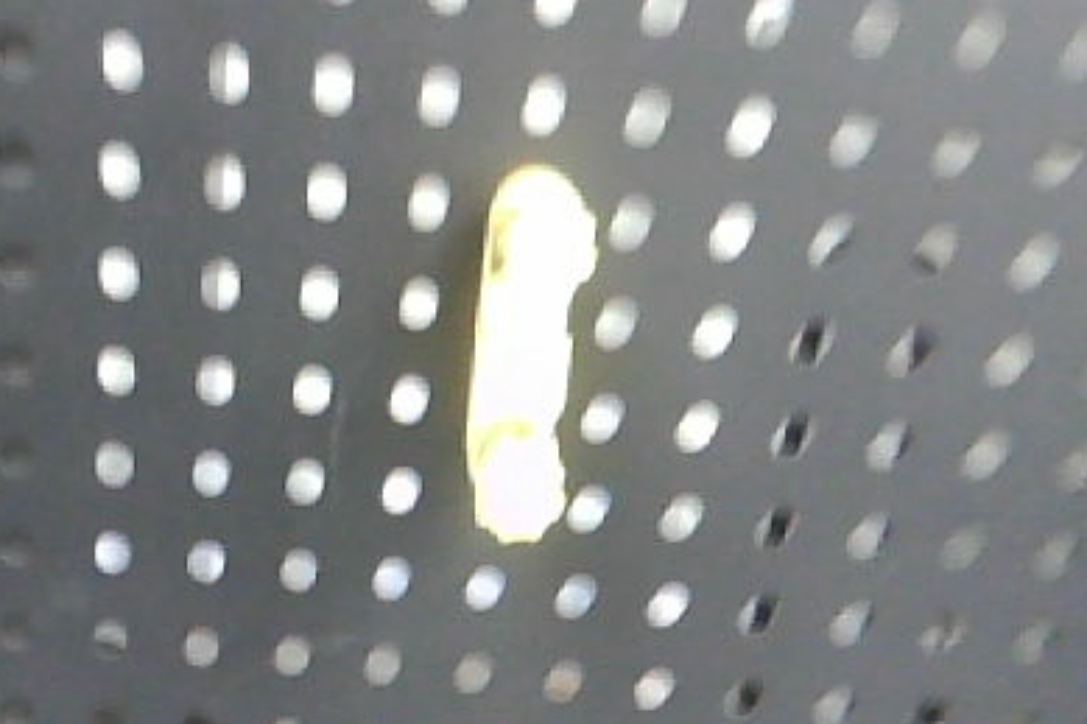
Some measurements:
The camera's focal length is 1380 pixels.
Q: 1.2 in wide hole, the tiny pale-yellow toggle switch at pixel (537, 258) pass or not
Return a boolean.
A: True
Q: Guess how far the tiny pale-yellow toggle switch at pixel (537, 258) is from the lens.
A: Roughly 21.3 cm
